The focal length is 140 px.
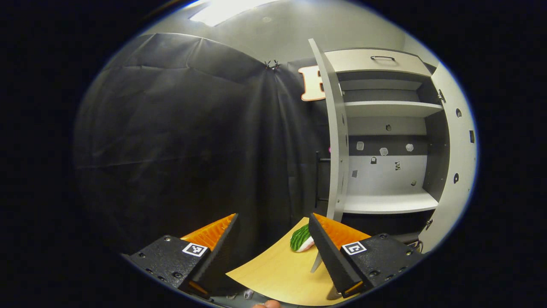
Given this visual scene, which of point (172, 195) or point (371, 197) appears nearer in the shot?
point (172, 195)

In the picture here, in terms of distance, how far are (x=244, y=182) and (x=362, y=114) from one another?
66.4 cm

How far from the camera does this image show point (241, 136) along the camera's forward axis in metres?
0.589

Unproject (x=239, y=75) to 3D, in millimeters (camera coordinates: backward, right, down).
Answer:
(-557, -174, -466)

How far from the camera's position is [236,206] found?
1.787 ft

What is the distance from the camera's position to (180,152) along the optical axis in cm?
35.2

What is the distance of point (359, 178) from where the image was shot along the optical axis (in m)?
0.637

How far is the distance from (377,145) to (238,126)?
0.698 metres

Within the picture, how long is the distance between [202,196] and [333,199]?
16.28 inches

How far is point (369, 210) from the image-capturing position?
40.6 centimetres

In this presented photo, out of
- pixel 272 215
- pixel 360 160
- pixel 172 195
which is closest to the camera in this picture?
pixel 172 195

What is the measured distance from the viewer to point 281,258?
48.9 cm

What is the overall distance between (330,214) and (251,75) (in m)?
0.798

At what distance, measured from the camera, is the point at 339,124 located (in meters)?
0.243

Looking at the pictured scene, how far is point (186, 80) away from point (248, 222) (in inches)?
29.18

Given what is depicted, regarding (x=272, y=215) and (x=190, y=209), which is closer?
(x=190, y=209)

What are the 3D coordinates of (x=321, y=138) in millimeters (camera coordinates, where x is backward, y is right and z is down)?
(-786, 288, -127)

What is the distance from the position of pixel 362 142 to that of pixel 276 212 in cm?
68.3

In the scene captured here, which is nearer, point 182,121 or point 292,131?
point 182,121

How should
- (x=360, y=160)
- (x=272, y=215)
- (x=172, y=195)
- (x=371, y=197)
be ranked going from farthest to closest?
1. (x=272, y=215)
2. (x=360, y=160)
3. (x=371, y=197)
4. (x=172, y=195)

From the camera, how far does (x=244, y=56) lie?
579mm

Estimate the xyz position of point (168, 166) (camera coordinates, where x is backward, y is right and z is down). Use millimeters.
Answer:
(-316, -312, 33)

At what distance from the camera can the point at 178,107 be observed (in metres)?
0.331
